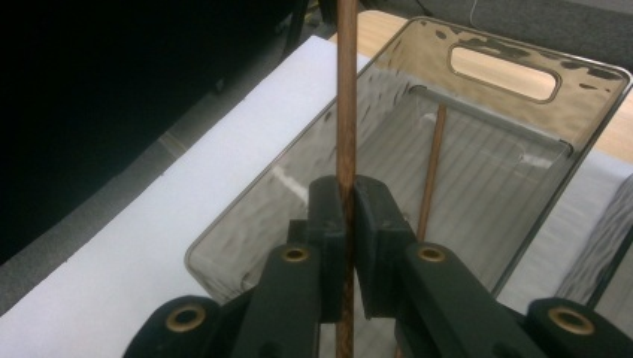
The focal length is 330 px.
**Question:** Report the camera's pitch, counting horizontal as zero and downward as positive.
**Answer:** 56°

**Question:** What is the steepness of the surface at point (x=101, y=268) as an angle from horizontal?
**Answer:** 0°

